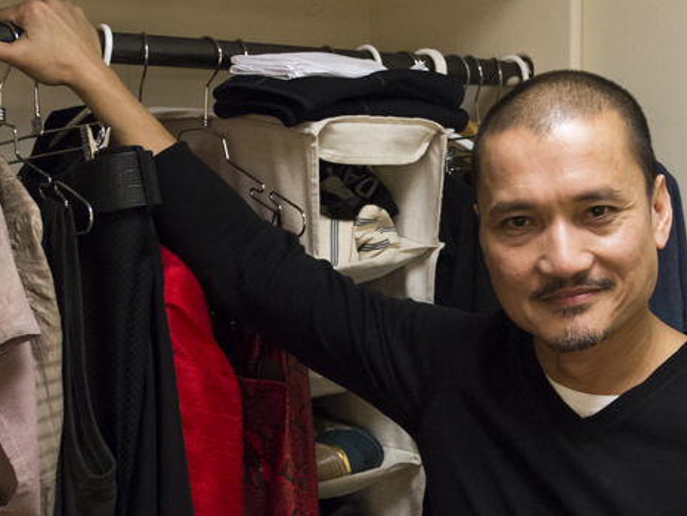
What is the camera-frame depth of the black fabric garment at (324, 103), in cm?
131.9
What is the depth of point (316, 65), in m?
1.320
